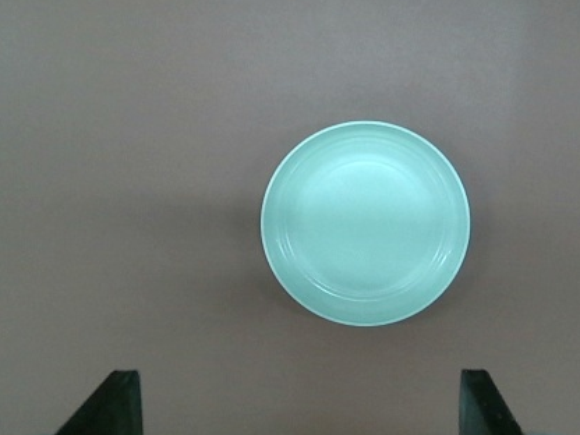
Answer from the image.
Question: Need depth of the mint-green plate at pixel (364, 214) from the camera. (Unit: mm)
Answer: 533 mm

Question: How far apart sideways are the gripper tips and the mint-green plate at pixel (364, 214), and in what direction? (Unit: mm)
Answer: right 38 mm

